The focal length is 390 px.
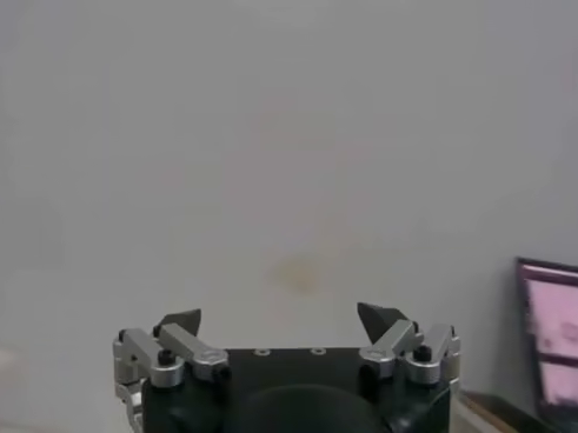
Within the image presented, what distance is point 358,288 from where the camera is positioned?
2.164ft

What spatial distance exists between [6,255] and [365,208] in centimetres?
62.4

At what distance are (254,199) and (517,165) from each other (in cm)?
45.8

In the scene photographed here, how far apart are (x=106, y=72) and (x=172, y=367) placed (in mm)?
678

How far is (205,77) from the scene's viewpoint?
679 mm

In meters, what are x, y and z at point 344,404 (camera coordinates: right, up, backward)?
(0.019, -0.063, -0.131)

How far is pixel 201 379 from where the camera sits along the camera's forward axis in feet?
0.476

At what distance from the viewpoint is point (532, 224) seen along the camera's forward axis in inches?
27.08

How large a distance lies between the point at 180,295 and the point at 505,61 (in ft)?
2.288

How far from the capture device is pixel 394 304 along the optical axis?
661mm

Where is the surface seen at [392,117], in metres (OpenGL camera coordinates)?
(0.179, 0.173, -0.691)

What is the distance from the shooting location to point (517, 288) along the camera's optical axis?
673 millimetres

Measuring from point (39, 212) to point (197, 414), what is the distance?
0.659 metres

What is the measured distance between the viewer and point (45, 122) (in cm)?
65.7

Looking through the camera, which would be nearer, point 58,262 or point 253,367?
point 253,367

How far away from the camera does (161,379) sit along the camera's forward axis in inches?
5.40

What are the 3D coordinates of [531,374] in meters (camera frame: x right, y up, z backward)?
(0.360, -0.236, -0.594)

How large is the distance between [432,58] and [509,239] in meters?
0.341

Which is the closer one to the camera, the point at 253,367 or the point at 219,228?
the point at 253,367

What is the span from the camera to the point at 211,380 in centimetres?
14.4
